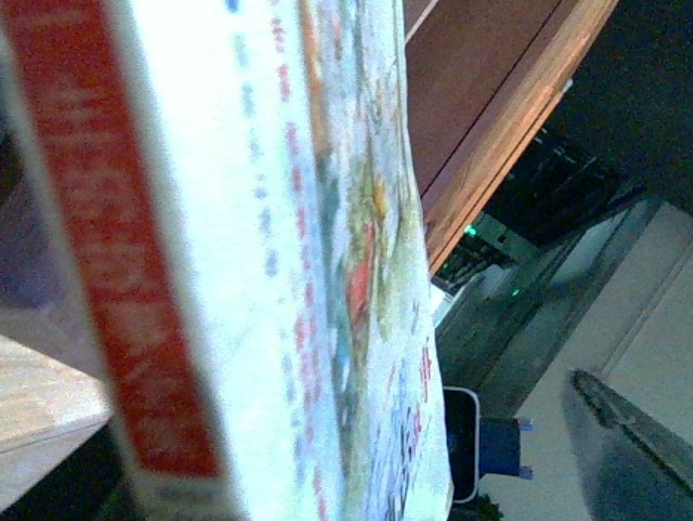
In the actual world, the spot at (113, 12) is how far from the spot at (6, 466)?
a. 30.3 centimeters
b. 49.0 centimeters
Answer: b. 49.0 centimeters
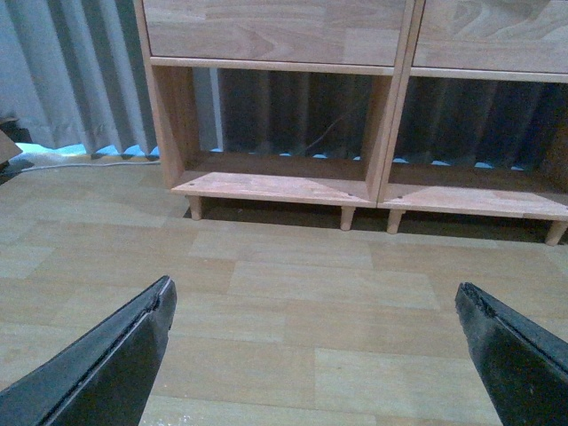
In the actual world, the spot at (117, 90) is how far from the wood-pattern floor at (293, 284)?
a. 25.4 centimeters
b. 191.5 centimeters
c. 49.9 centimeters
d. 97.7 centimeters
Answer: d. 97.7 centimeters
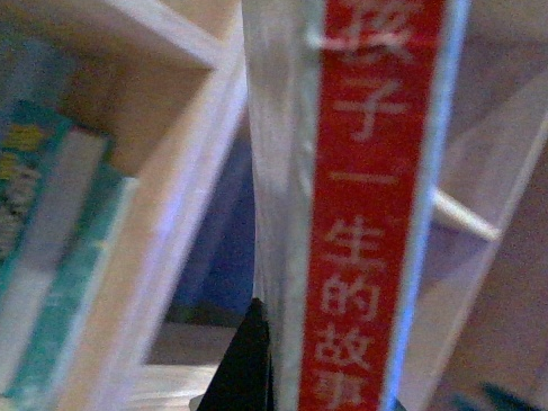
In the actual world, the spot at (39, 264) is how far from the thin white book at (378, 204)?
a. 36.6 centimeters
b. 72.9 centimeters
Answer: a. 36.6 centimeters
